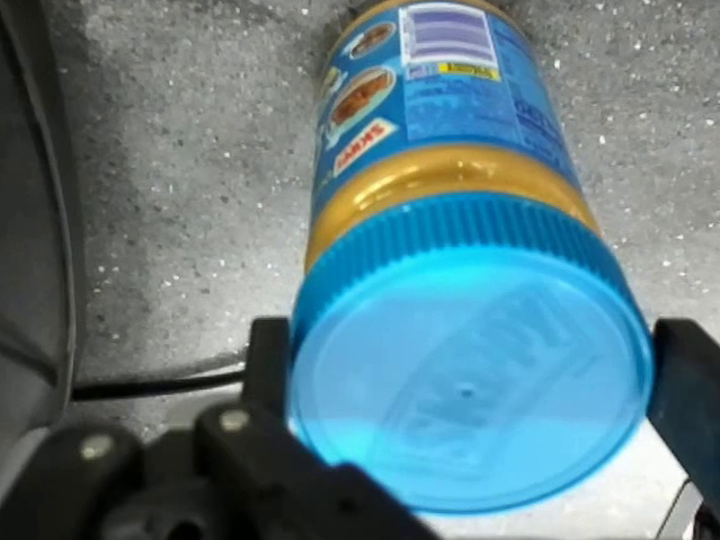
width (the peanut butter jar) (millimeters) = 68
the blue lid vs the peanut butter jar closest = blue lid
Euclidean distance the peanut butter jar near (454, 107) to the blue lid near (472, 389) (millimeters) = 74
